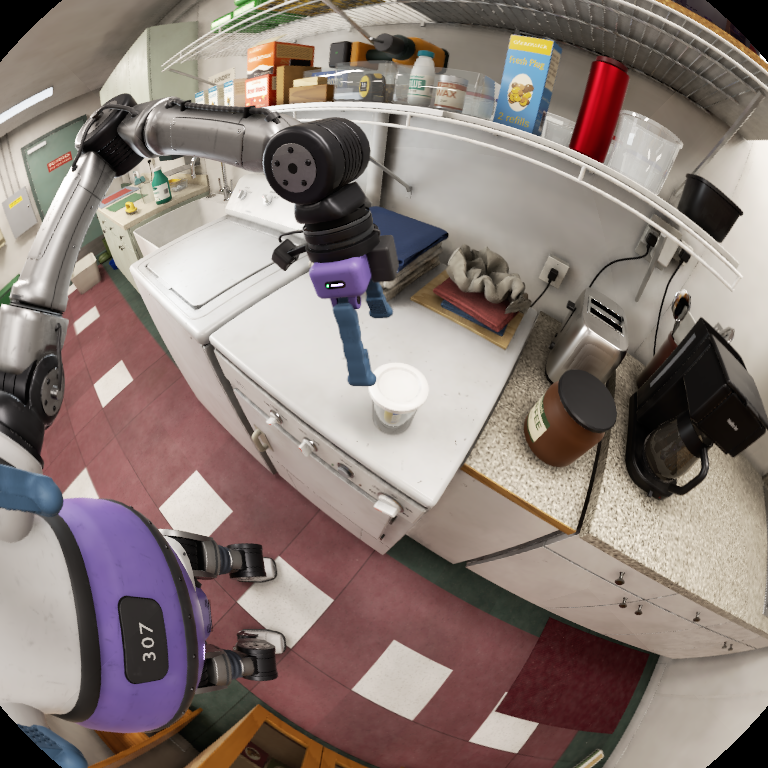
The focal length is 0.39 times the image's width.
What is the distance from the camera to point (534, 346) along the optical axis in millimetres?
769

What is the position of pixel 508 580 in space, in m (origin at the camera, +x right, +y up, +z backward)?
(0.459, -0.725, -0.885)

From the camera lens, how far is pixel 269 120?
0.527 feet

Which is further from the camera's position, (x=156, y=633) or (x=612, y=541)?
(x=612, y=541)

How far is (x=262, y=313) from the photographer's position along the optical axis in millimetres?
670

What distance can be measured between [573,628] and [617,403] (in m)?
1.227

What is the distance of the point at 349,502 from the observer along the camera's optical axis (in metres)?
0.716

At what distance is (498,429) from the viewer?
1.946 feet

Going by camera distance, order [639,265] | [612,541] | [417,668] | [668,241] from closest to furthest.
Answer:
[612,541], [668,241], [639,265], [417,668]

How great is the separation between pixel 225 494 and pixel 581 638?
6.273 feet

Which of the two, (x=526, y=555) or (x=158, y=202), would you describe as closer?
(x=526, y=555)

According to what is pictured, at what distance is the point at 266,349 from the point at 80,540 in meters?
0.498

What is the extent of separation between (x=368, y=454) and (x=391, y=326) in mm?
316

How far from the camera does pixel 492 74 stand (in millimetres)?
465

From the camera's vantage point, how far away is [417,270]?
0.777m

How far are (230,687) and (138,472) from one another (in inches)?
46.19

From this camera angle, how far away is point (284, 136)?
15.6 cm

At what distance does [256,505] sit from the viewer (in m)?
1.233

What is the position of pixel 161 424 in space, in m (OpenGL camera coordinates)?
(-1.281, -0.233, -1.402)

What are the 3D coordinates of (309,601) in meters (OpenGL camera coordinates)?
(-0.309, -0.903, -1.003)

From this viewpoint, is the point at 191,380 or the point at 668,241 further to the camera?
the point at 191,380

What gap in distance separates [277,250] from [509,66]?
530mm

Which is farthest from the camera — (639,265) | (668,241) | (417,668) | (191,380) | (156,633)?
(191,380)
